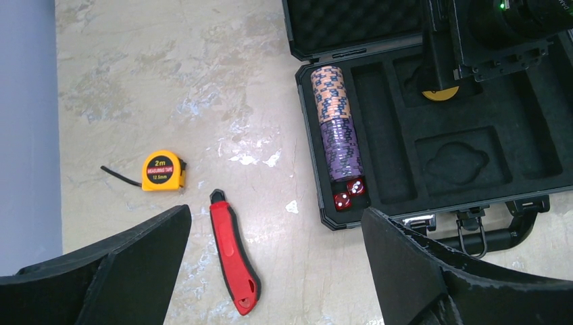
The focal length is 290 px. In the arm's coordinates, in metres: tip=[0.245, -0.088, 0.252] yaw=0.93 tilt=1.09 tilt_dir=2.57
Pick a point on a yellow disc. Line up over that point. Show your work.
Yellow disc: pixel (436, 97)
Where the gripper would land: (307, 228)
Offset right in the image ≈ 0.158 m
Offset up in the image ≈ 0.150 m
Image right, in the arm's axes = (cos(yaw), sin(yaw)) = (cos(0.93), sin(0.93)) = (0.598, 0.802)
Image up, in the arm's axes = (-sin(yaw), cos(yaw)) = (-0.802, 0.598)
Move = offset right × image right + offset up × image up = 0.158 × (0.598, 0.802) + 0.150 × (-0.802, 0.598) = (-0.026, 0.216) m
Goal = tip + move = (0.245, -0.088) + (-0.026, 0.216) = (0.219, 0.128) m
Distance to move = √((-0.026)² + 0.216²) = 0.218 m
Lined up before the move (within 0.02 m)? 0.218 ≥ 0.02, so no
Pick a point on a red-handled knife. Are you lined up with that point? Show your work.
Red-handled knife: pixel (241, 279)
Where the gripper would land: (307, 228)
Offset right in the image ≈ -0.081 m
Offset up in the image ≈ -0.063 m
Image right, in the arm's axes = (cos(yaw), sin(yaw)) = (cos(0.93), sin(0.93)) = (0.598, 0.802)
Image up, in the arm's axes = (-sin(yaw), cos(yaw)) = (-0.802, 0.598)
Move = offset right × image right + offset up × image up = -0.081 × (0.598, 0.802) + (-0.063) × (-0.802, 0.598) = (0.002, -0.103) m
Goal = tip + move = (0.245, -0.088) + (0.002, -0.103) = (0.247, -0.191) m
Distance to move = √(0.002² + (-0.103)²) = 0.103 m
Lined up (within 0.02 m)? 0.103 ≥ 0.02, so no
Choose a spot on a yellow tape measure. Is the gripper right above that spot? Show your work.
Yellow tape measure: pixel (163, 166)
Where the gripper would land: (307, 228)
Offset right in the image ≈ -0.198 m
Offset up in the image ≈ 0.081 m
Image right, in the arm's axes = (cos(yaw), sin(yaw)) = (cos(0.93), sin(0.93)) = (0.598, 0.802)
Image up, in the arm's axes = (-sin(yaw), cos(yaw)) = (-0.802, 0.598)
Move = offset right × image right + offset up × image up = -0.198 × (0.598, 0.802) + 0.081 × (-0.802, 0.598) = (-0.183, -0.110) m
Goal = tip + move = (0.245, -0.088) + (-0.183, -0.110) = (0.062, -0.198) m
Distance to move = √((-0.183)² + (-0.110)²) = 0.214 m
Lined up (within 0.02 m)? 0.214 ≥ 0.02, so no
